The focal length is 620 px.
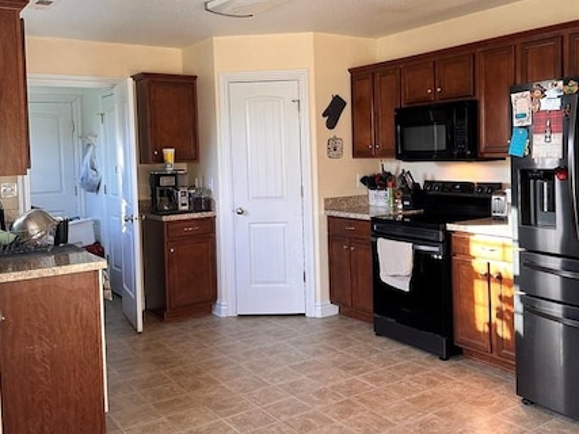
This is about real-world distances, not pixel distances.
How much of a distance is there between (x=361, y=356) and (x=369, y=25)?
2.58 m

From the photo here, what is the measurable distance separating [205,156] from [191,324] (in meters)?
1.47

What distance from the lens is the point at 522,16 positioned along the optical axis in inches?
162

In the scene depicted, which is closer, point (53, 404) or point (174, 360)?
point (53, 404)

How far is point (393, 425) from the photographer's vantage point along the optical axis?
3.22m

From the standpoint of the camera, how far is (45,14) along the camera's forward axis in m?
4.37

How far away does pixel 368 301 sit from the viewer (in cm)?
491

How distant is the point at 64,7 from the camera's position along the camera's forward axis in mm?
4184

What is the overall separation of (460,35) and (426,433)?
2.96 metres

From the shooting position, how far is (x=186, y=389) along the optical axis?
3.85 m

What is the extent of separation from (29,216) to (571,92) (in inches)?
117

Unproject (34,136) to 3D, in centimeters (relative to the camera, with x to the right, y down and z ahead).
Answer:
(-304, -98, 759)

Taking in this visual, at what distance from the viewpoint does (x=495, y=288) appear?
3757 mm

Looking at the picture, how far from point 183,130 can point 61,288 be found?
2.78 meters

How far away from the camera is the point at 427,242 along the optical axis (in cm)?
410

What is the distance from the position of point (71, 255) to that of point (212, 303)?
2361mm

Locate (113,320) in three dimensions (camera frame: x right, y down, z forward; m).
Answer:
(-1.52, 0.89, 5.56)

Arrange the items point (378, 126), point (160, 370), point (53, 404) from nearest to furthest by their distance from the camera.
point (53, 404)
point (160, 370)
point (378, 126)

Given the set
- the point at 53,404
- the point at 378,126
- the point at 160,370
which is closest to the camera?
the point at 53,404

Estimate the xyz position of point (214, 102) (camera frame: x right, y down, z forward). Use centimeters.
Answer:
(-64, -99, 531)

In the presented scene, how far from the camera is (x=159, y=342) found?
4.82 meters

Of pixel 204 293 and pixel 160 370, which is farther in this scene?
pixel 204 293
